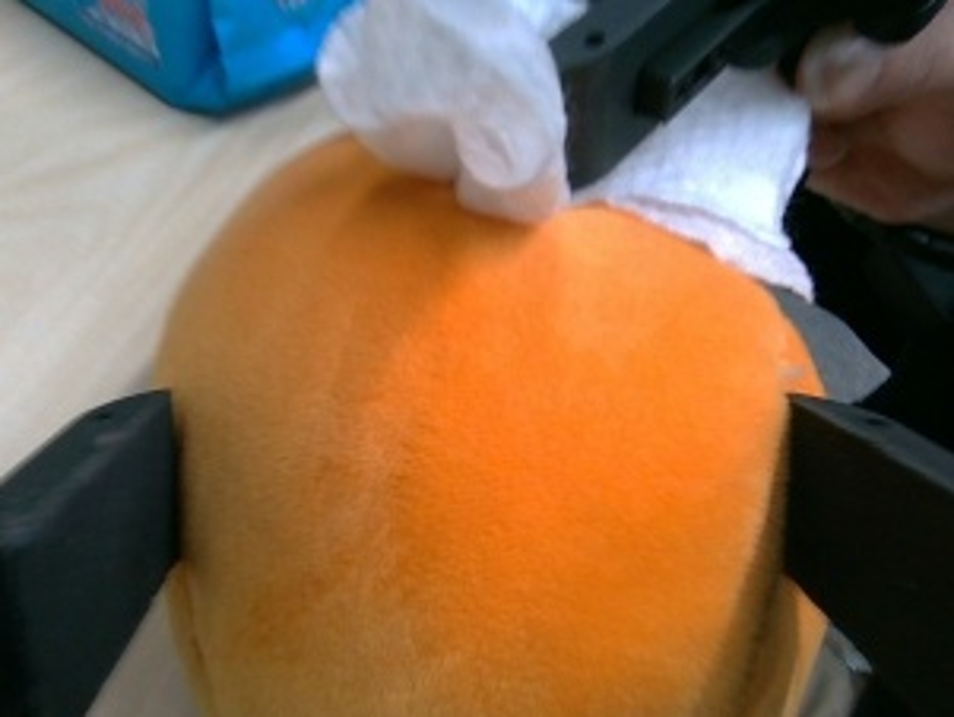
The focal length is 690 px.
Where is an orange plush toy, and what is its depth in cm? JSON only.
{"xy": [480, 582], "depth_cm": 7.9}
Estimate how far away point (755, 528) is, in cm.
8.1
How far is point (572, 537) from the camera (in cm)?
8.1
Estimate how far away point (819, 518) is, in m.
0.082
